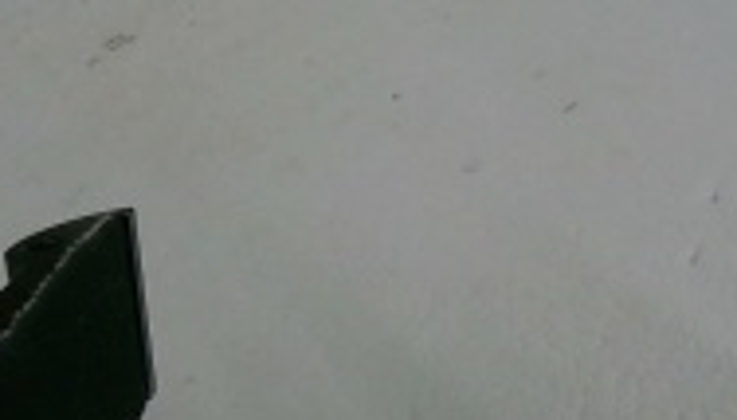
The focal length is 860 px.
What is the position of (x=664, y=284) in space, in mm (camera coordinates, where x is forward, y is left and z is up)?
(174, -62, -15)

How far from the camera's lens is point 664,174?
19.5cm

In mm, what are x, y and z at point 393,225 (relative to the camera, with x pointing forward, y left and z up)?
(191, -6, -4)

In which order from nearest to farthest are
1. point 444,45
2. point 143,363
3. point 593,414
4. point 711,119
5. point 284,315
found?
point 143,363
point 593,414
point 284,315
point 711,119
point 444,45

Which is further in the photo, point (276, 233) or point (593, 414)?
point (276, 233)

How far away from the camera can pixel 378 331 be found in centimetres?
17.3

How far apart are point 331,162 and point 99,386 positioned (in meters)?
0.123

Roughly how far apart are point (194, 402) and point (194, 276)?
0.031 meters

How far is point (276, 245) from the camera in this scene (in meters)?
0.190

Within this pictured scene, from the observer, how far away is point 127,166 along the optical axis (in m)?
0.210

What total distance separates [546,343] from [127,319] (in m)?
0.096

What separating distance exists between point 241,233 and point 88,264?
4.17 inches

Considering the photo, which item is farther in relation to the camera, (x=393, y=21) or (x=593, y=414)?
(x=393, y=21)

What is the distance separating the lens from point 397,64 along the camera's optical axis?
0.229 m

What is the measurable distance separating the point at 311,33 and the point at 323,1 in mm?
15

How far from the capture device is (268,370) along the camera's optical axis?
16.9 centimetres

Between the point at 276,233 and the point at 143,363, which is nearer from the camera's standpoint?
the point at 143,363

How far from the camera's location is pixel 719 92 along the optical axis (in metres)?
0.212

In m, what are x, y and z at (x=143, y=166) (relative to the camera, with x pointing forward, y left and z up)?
(0.210, 0.055, 0.010)

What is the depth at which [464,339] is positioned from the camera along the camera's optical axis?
6.68 inches

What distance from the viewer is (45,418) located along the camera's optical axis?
77 millimetres

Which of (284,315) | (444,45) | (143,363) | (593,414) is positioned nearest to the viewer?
(143,363)

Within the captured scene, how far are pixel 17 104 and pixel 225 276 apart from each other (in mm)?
87
